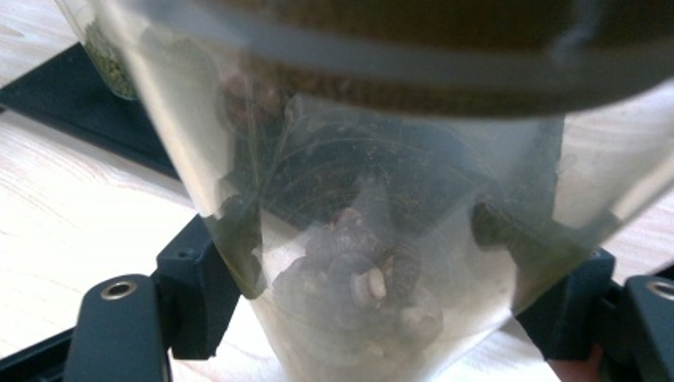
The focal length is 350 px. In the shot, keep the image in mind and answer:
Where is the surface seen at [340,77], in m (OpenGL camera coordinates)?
(0.003, 0.065, -0.196)

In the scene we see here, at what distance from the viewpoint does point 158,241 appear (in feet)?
0.624

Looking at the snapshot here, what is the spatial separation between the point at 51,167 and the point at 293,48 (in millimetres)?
173

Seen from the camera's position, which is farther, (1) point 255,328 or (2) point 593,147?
(2) point 593,147

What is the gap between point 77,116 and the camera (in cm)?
23.6

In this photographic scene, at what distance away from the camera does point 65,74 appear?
10.35 inches

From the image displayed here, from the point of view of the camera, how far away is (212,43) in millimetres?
197

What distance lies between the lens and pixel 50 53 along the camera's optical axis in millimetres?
297

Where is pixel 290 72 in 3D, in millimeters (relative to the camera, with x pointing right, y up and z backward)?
(-25, 66, -192)

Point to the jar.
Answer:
(366, 239)

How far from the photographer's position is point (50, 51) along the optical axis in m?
0.299

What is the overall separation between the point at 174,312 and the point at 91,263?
5.89 inches

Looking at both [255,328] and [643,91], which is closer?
[255,328]

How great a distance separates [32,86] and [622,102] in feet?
1.301

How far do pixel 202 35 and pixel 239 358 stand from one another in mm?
175

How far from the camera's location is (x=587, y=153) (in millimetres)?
181

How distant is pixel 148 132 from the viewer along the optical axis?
0.228 m

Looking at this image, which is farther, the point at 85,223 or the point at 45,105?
the point at 45,105
